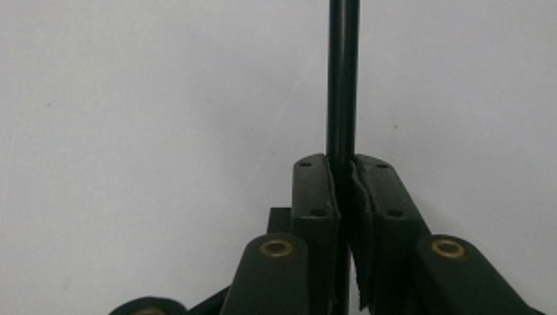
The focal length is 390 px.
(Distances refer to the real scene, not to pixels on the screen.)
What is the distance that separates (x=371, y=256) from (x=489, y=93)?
0.378ft

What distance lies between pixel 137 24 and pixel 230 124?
6.7 centimetres

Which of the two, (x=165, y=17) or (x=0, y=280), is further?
(x=165, y=17)

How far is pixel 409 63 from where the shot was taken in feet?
0.532

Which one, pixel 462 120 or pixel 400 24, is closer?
pixel 462 120

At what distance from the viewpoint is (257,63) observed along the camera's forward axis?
167 millimetres

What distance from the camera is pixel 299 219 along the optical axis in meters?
0.073

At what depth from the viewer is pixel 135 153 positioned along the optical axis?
0.155 m

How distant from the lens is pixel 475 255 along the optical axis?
0.217 ft

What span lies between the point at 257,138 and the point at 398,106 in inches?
2.28

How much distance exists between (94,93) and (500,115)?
16.5 centimetres

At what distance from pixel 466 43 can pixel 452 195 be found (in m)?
0.070

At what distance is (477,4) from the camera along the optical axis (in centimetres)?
17.2

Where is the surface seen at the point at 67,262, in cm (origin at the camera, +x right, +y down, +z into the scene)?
(-7.4, 3.7, 14.0)

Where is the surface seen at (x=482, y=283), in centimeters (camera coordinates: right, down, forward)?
(3.2, 2.0, 5.8)

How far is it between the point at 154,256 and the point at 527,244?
0.432ft

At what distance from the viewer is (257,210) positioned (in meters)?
0.142

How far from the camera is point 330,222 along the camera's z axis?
0.235ft

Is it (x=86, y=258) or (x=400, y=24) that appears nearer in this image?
(x=86, y=258)

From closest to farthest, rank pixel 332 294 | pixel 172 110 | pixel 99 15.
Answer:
pixel 332 294 → pixel 172 110 → pixel 99 15

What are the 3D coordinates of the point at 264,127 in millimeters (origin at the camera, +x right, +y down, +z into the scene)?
(-5, -11, 155)

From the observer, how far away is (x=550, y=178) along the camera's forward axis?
5.44 inches

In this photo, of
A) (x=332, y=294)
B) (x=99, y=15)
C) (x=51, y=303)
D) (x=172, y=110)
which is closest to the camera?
(x=332, y=294)
